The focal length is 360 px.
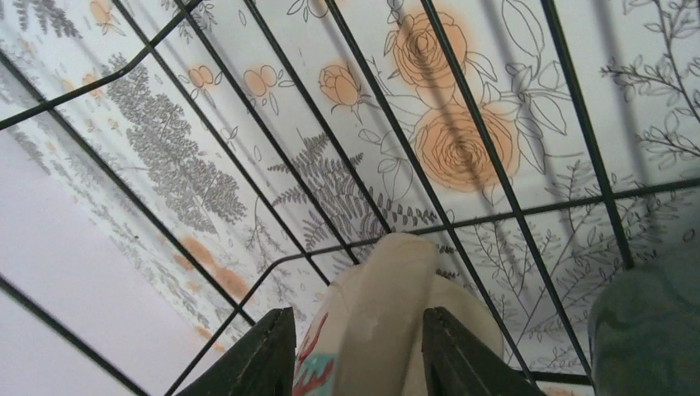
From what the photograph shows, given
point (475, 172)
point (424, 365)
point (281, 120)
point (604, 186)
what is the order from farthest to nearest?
point (281, 120)
point (475, 172)
point (604, 186)
point (424, 365)

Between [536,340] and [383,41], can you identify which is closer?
[383,41]

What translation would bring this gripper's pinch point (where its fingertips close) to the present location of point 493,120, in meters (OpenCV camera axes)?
(0.050, -0.062, 0.036)

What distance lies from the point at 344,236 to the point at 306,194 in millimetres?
33

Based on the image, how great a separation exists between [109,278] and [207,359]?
0.153 metres

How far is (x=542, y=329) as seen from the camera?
0.183 meters

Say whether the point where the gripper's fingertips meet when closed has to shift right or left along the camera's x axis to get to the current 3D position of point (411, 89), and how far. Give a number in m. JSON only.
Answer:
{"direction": "right", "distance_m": 0.021}

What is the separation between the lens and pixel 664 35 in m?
0.098

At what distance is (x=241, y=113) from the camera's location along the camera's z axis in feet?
0.597

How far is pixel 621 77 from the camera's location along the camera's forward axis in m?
0.107

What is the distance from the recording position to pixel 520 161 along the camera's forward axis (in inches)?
5.35

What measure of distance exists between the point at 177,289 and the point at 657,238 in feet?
1.274

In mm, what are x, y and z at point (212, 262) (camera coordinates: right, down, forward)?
(-117, 55, 299)

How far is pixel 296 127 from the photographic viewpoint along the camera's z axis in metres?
0.172

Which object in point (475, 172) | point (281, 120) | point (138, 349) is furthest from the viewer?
point (138, 349)

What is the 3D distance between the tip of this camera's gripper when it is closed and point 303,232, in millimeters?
129

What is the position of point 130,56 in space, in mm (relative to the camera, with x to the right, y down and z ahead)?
(-119, -76, 191)

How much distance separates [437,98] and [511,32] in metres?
0.033

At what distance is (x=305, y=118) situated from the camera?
16.7 cm

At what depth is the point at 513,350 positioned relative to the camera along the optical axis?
0.654ft

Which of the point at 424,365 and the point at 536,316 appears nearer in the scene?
the point at 424,365

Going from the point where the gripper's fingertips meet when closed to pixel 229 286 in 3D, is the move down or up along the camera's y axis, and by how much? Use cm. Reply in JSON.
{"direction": "down", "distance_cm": 4.4}

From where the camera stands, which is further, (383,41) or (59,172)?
(59,172)

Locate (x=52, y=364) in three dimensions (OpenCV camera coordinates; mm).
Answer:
(-270, 151, 320)

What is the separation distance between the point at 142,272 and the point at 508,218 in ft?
1.256

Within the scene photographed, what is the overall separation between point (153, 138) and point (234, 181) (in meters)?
0.063

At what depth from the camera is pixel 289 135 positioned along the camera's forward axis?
0.582 ft
